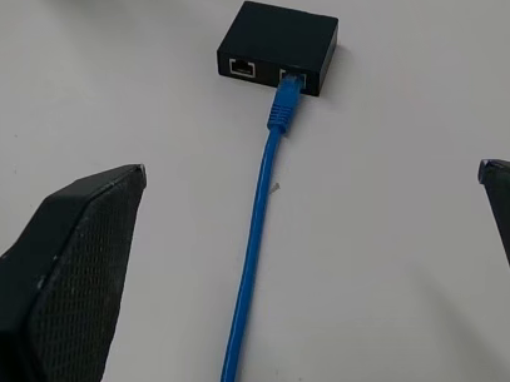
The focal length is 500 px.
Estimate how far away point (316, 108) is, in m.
0.248
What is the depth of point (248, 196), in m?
0.211
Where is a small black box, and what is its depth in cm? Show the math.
Pixel: (272, 40)
Opposite edges: (225, 35), (330, 58)
Size in the image = sqrt((330 - 225)^2 + (58 - 35)^2) = 107 px
True size: about 5.6 cm
Distance = focal length * true size / size in the image = 500 * 5.6 / 107 = 26.2 cm
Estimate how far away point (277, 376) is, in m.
0.161
